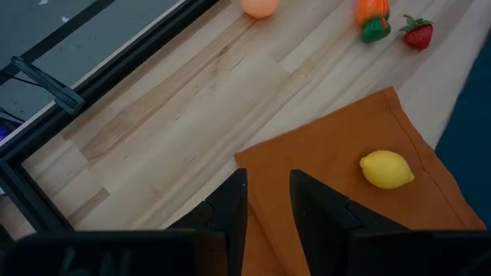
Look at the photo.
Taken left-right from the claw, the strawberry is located 0.220 m right.
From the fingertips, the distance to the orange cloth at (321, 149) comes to 0.215 m.
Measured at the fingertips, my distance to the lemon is 0.218 m.
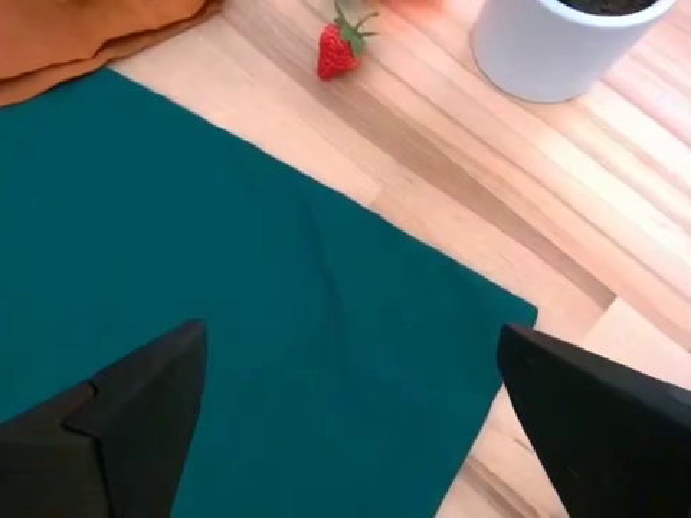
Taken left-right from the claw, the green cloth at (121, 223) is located 0.130 m left.
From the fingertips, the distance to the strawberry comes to 0.251 m.
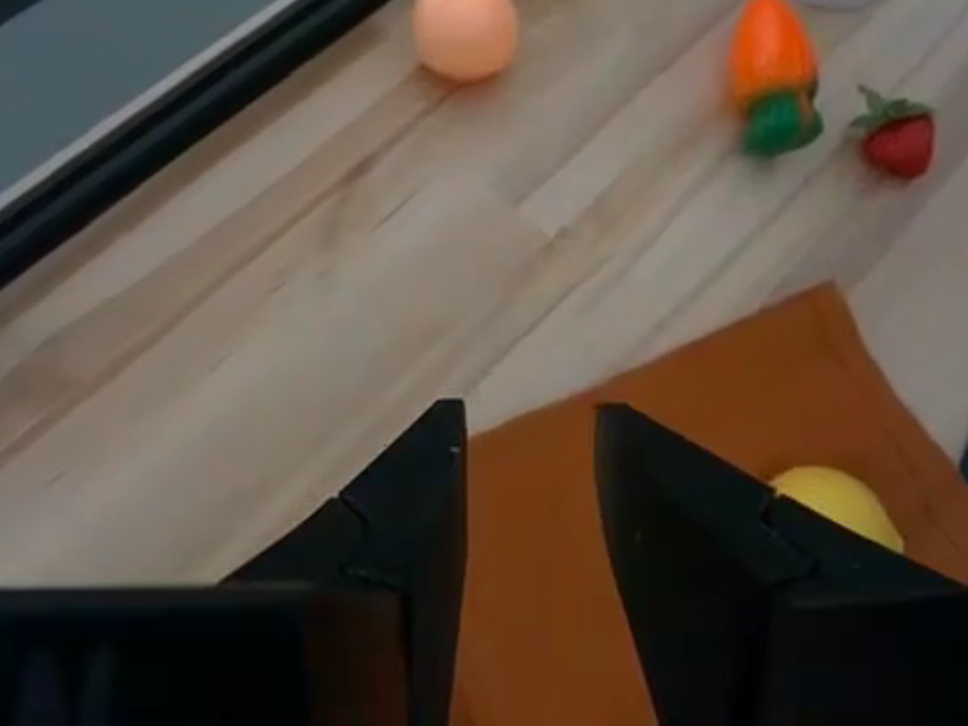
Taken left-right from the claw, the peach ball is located 0.012 m left.
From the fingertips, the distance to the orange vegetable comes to 0.327 m.
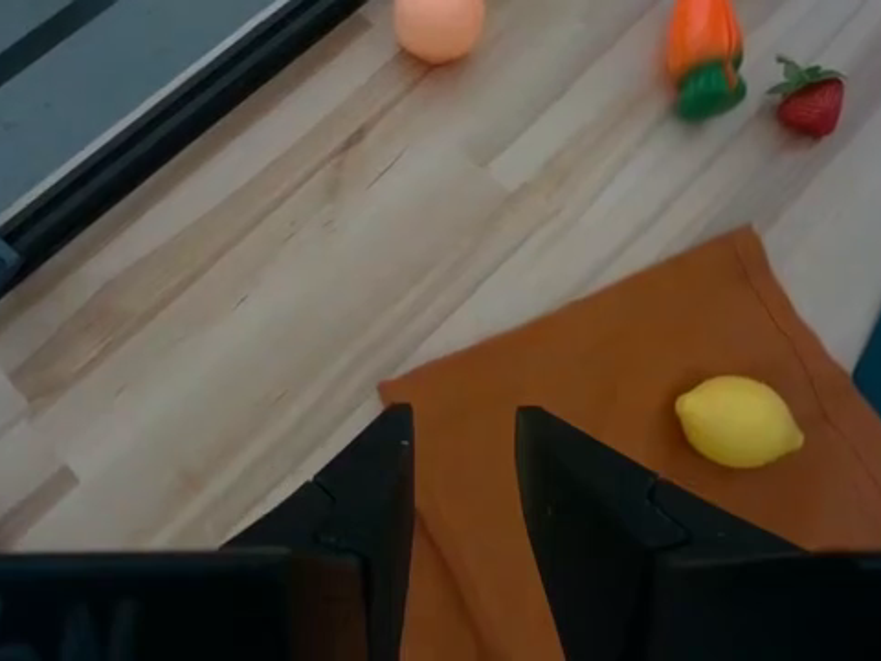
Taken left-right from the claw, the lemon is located 0.142 m right.
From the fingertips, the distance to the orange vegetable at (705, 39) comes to 0.331 m.
